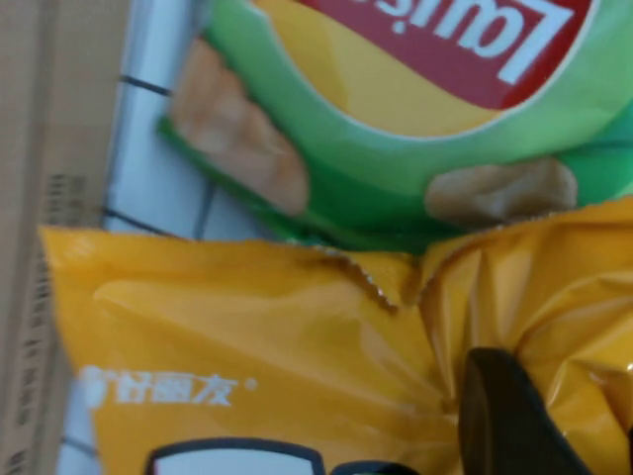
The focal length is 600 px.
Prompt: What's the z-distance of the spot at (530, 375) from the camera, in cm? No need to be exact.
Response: Roughly 11 centimeters.

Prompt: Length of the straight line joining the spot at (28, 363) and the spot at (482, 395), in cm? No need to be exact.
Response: Roughly 18 centimeters.

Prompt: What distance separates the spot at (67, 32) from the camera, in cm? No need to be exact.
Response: Roughly 19 centimeters.

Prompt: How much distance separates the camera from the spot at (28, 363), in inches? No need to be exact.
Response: Roughly 9 inches.

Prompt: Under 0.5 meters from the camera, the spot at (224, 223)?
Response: Yes.

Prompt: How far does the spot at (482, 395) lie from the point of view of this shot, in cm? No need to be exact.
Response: Roughly 10 centimeters.

